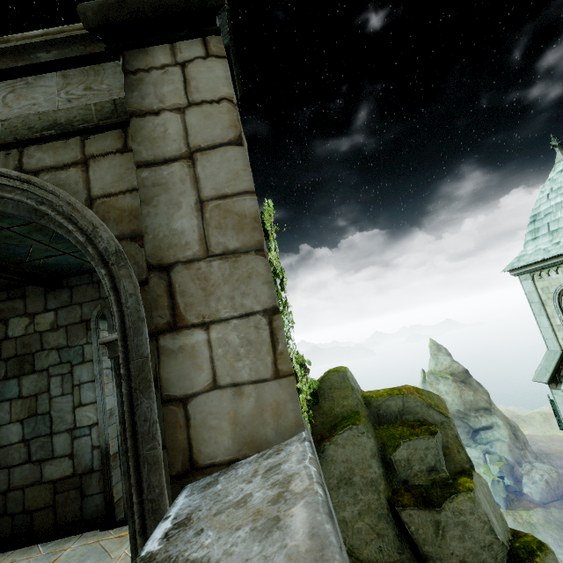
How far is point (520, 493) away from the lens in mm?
48875

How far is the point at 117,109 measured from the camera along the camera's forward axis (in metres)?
2.18

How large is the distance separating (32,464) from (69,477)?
2.14 ft

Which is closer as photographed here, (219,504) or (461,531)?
(219,504)

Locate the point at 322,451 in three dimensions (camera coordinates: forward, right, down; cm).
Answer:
(393, 57, 237)

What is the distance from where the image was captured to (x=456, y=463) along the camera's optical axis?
3971 millimetres

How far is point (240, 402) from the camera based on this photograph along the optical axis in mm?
1459

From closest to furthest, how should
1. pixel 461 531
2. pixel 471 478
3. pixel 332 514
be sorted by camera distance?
pixel 332 514
pixel 461 531
pixel 471 478

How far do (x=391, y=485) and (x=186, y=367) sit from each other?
12.2 ft

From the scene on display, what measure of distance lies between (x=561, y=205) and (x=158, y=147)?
19.9 metres

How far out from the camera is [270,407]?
4.77ft

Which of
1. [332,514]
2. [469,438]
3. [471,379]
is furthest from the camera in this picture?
[471,379]

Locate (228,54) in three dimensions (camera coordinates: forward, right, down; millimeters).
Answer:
(2703, -511, -2184)

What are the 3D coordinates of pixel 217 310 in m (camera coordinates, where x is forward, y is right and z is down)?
(1.55, -0.35, 0.16)

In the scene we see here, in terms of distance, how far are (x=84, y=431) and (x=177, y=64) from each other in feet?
18.4

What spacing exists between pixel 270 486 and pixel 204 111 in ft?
6.78

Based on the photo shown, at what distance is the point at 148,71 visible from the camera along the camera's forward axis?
1.91 meters

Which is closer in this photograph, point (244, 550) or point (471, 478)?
point (244, 550)

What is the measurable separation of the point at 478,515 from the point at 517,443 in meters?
75.2

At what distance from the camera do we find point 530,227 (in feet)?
52.9

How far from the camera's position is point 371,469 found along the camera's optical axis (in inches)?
148

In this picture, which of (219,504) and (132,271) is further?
(132,271)

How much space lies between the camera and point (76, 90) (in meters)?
2.48
